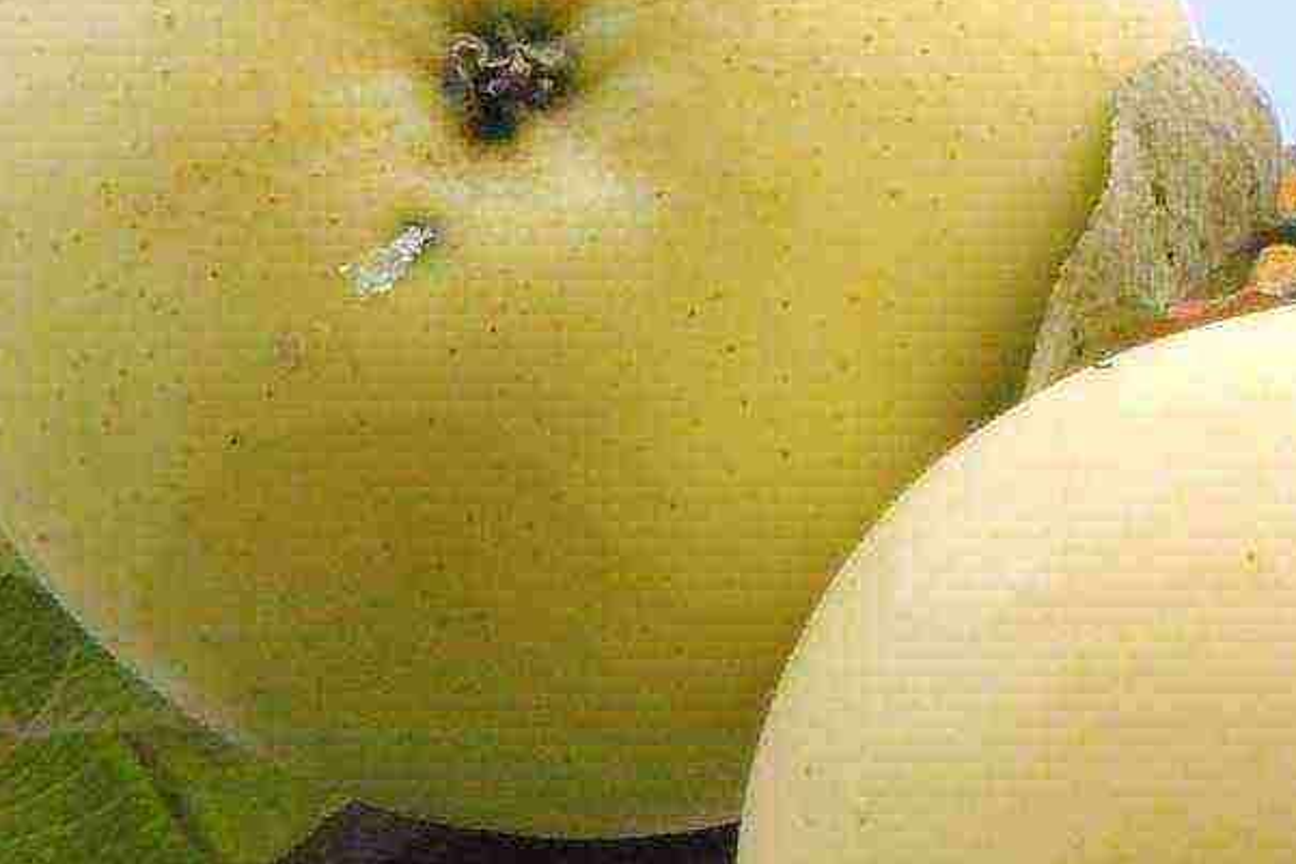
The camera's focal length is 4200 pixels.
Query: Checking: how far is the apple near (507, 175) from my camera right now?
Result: 233 millimetres.
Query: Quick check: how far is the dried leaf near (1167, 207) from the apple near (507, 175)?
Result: 37 millimetres.
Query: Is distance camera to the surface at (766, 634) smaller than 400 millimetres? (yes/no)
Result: Yes.
